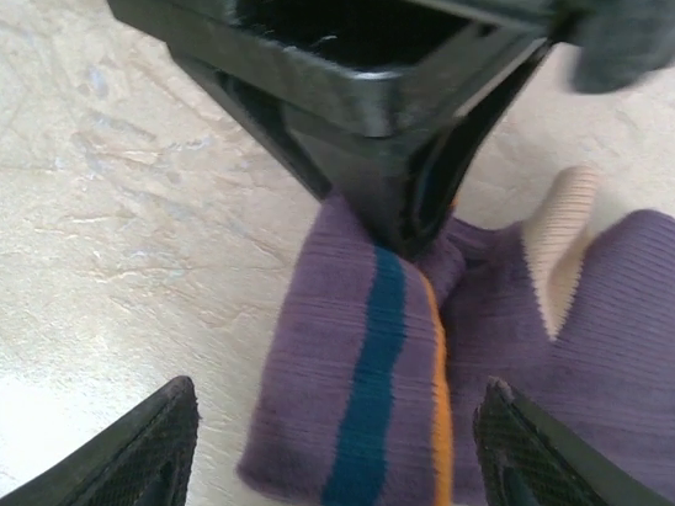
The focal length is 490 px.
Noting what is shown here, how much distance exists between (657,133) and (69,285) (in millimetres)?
213

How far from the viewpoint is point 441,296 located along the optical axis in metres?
0.14

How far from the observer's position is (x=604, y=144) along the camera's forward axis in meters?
0.18

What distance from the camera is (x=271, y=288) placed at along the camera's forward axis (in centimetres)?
15.0

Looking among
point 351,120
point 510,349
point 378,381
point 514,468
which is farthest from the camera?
point 510,349

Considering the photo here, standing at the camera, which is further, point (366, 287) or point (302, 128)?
point (366, 287)

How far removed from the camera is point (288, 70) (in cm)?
6.3

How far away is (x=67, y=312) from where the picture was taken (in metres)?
0.14

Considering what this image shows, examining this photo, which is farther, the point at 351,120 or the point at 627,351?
the point at 627,351

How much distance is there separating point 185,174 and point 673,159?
17.7 cm

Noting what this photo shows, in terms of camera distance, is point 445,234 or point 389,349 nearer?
point 389,349

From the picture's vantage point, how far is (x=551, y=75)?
186 mm

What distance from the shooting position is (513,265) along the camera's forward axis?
129 mm

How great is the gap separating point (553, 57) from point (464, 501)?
164mm

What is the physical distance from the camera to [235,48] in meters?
0.07

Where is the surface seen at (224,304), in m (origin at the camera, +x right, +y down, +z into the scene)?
(-0.034, 0.016, 0.147)

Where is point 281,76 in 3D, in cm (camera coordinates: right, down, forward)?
(-0.8, -2.4, 6.5)

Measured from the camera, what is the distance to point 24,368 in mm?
136

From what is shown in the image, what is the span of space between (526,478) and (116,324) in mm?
116

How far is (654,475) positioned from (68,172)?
0.20 metres

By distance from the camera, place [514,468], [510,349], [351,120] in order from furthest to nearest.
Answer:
[510,349] > [514,468] > [351,120]

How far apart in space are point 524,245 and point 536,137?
0.07m

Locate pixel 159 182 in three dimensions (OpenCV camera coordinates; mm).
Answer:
(-58, -23, 157)
